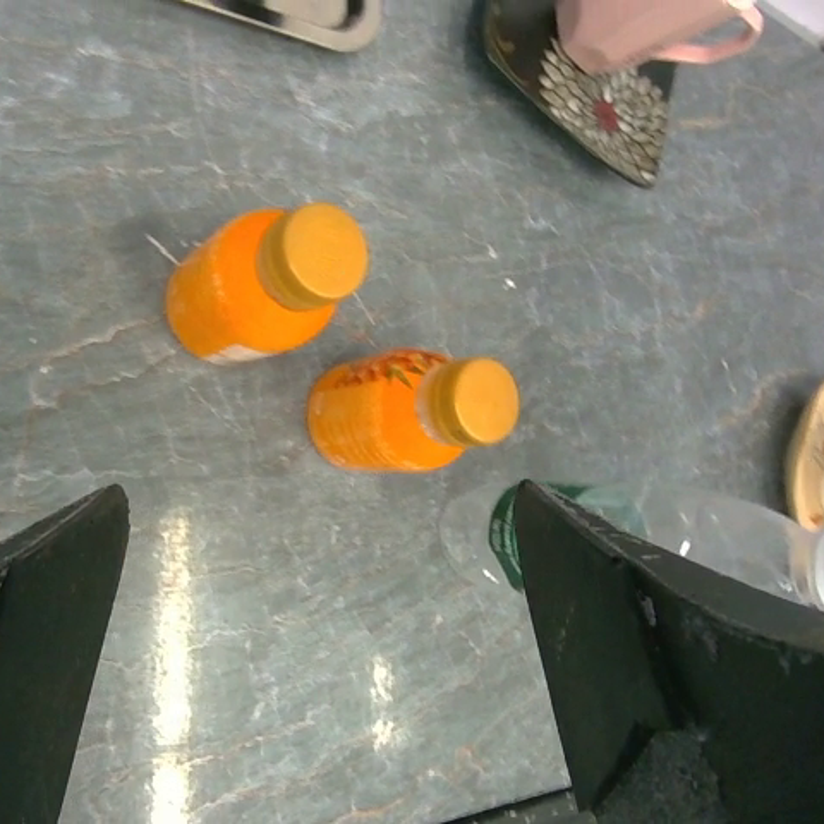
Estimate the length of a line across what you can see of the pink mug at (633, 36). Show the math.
True size: about 13.3 cm
Endpoints: (560, 36), (757, 36)
Size in pixels = 757 - 560 = 197 px
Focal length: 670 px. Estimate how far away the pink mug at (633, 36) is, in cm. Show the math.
Depth = focal length * true size / size in pixels = 670 * 13.3 / 197 = 45.2 cm
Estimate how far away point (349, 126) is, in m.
0.413
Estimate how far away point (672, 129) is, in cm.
58.6
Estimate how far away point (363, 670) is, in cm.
39.2
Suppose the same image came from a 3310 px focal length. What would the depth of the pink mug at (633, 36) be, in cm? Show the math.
Depth = focal length * true size / size in pixels = 3310 * 13.3 / 197 = 223.5 cm
